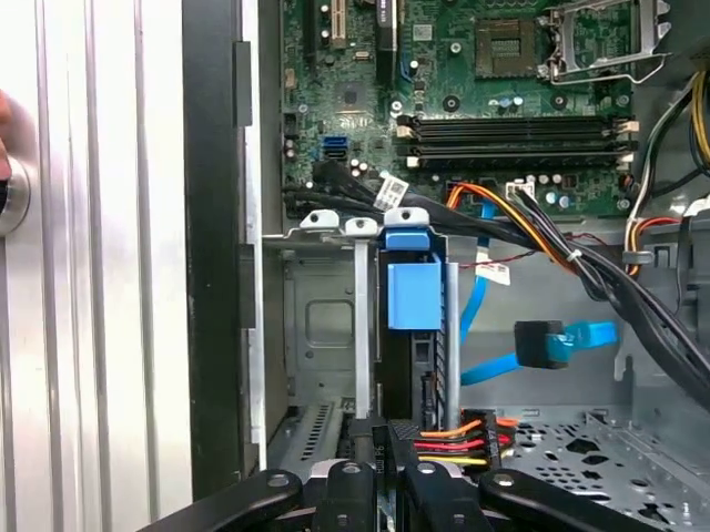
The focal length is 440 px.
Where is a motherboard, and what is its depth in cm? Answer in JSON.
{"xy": [429, 93], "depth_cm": 30.9}
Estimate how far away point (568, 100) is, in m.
0.305
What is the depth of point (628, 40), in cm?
30.0
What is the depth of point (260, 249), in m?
0.167
